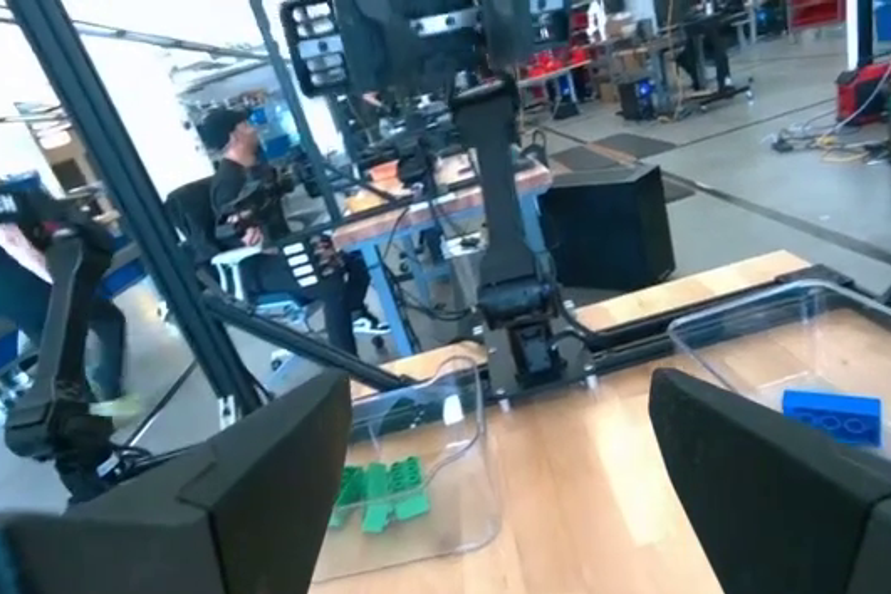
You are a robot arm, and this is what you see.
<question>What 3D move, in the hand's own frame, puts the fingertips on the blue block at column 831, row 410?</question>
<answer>0.276 m to the right, 0.172 m down and 0.263 m forward in the hand's frame.</answer>
